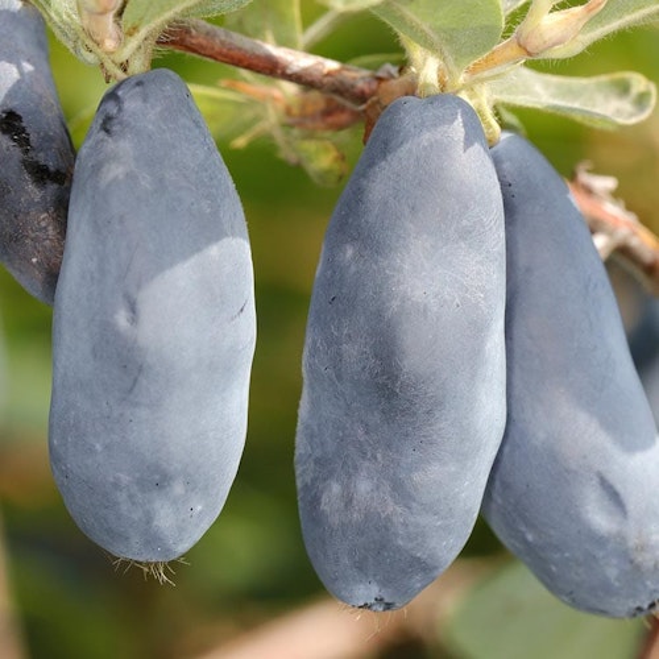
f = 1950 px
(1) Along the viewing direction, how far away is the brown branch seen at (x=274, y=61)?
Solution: 10.4 centimeters
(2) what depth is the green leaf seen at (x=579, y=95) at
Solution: 11.2 centimeters
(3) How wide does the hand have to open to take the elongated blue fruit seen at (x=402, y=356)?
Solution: 0.9 centimeters
